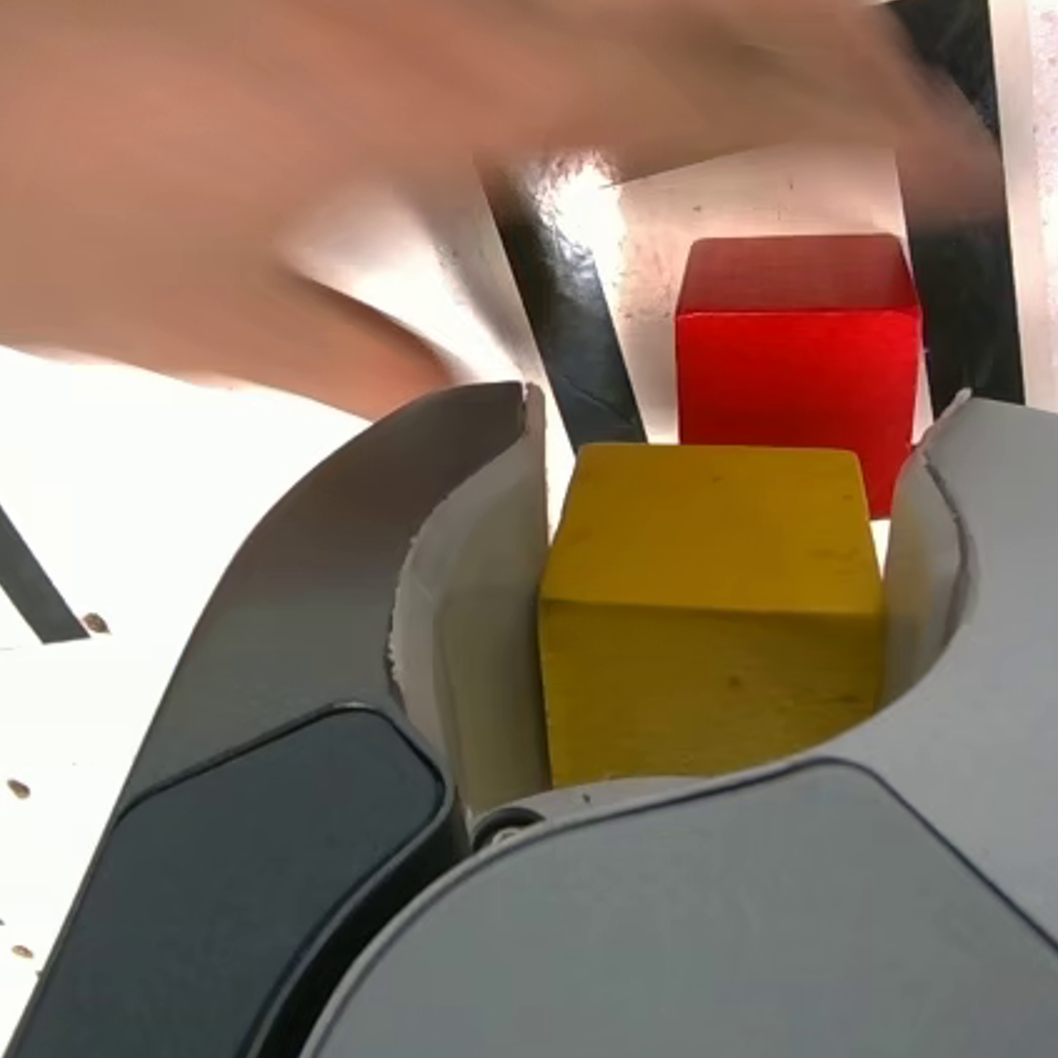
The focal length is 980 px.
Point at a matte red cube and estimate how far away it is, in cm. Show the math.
Location: (794, 323)
Opposite edges: (679, 376), (916, 376)
Apparent size = 916 − 679 = 237 px
Actual size ≈ 3.6 cm
Depth = focal length × actual size / apparent size = 980 × 3.6 / 237 = 14.9 cm
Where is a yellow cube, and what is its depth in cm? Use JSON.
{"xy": [694, 611], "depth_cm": 10.5}
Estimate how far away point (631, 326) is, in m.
0.209
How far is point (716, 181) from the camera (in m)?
0.190
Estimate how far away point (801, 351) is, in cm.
14.8
